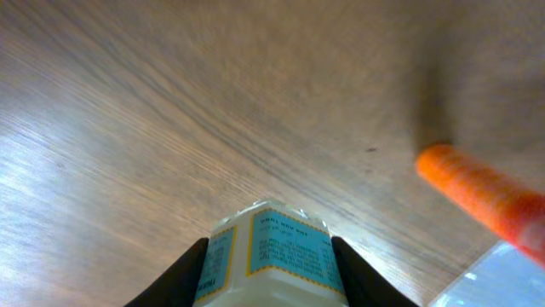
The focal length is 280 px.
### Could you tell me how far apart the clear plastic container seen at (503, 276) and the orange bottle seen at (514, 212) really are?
17.0 centimeters

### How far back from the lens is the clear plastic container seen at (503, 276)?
24.5 centimeters

